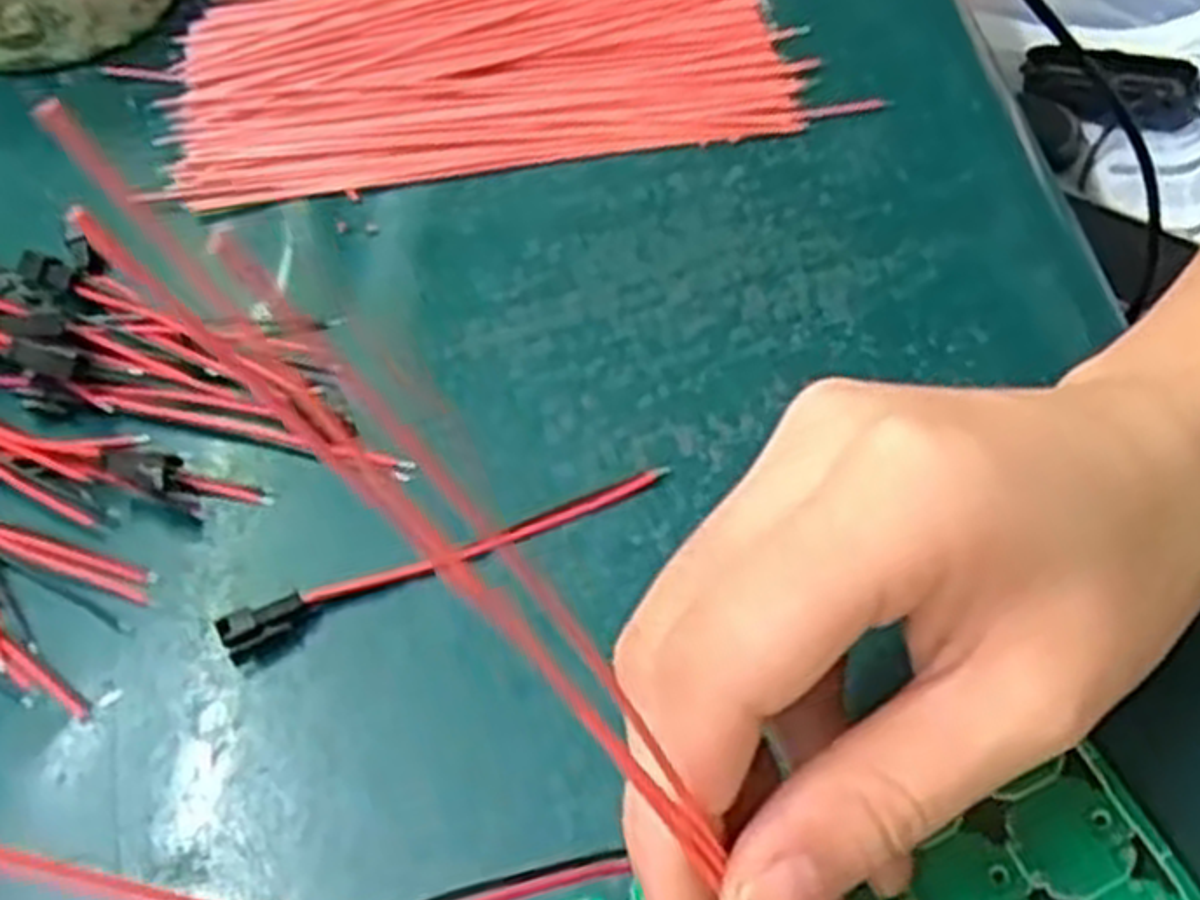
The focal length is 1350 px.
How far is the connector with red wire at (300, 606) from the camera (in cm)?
30.1
